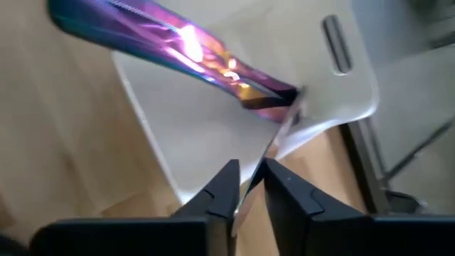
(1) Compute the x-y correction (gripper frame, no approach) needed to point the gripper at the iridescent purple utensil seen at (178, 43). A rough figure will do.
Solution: It's 4 cm left and 6 cm up in the gripper's frame.
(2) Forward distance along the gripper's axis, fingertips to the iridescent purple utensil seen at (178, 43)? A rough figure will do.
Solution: Approx. 3 cm.
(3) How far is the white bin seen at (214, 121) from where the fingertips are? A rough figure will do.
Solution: Looks like 11 cm.
